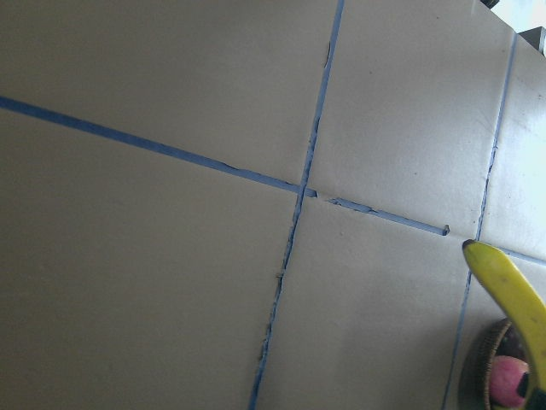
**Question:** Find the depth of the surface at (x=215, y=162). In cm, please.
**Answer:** It's about 43.9cm away.

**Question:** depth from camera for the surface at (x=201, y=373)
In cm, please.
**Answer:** That's 44.4cm.

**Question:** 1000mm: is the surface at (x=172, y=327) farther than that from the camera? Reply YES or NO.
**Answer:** NO

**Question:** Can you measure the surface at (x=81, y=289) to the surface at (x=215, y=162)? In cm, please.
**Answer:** Around 18.5cm.

